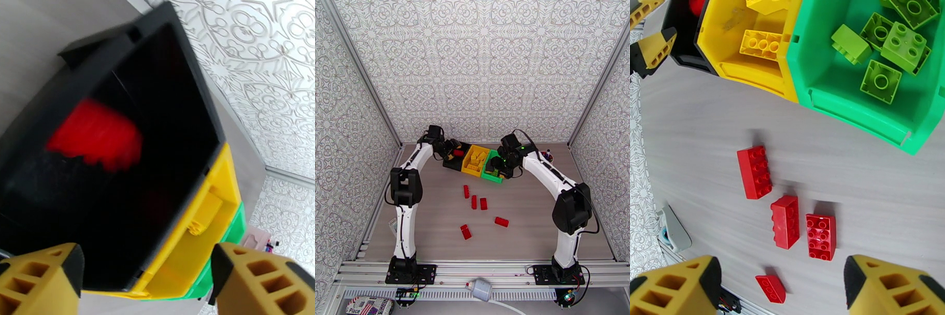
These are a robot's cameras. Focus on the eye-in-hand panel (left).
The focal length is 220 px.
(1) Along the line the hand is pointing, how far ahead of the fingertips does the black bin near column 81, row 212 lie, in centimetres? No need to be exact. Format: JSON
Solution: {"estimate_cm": 8}
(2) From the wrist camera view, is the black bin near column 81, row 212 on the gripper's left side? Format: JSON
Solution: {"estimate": true}
